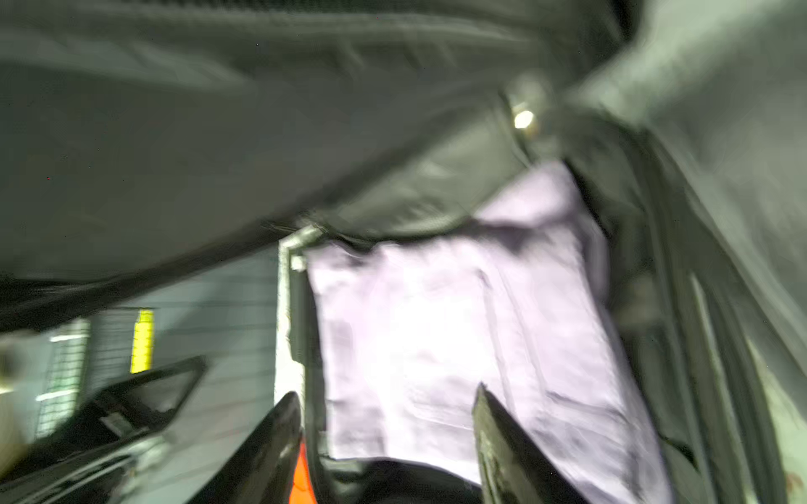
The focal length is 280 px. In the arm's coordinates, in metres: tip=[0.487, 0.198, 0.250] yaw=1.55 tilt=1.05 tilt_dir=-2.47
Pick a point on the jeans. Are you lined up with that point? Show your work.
Jeans: pixel (436, 332)
Spot straight below the gripper: (550, 365)
Offset right in the picture ~ -0.112 m
Offset up in the picture ~ 0.020 m
Picture right, in the arm's axes = (cos(yaw), sin(yaw)) = (cos(1.55), sin(1.55)) = (0.021, 1.000)
Picture up, in the arm's axes = (-sin(yaw), cos(yaw)) = (-1.000, 0.021)
Move = offset right * picture right + offset up * picture up = -0.112 * (0.021, 1.000) + 0.020 * (-1.000, 0.021) = (-0.022, -0.112) m
New position = tip + move = (0.487, 0.198) + (-0.022, -0.112) = (0.465, 0.086) m
Length of the move = sqrt((-0.022)**2 + (-0.112)**2) = 0.114 m
Lined up (within 0.02 m)? 0.114 >= 0.02, so no
